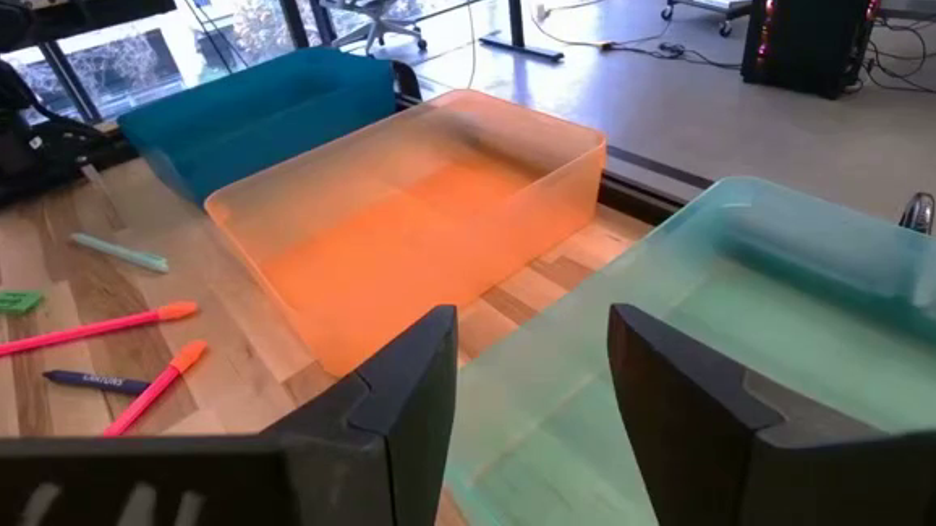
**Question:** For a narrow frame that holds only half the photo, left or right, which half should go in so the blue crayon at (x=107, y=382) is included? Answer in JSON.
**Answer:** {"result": "left"}

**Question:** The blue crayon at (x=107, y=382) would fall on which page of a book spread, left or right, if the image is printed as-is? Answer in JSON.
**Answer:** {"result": "left"}

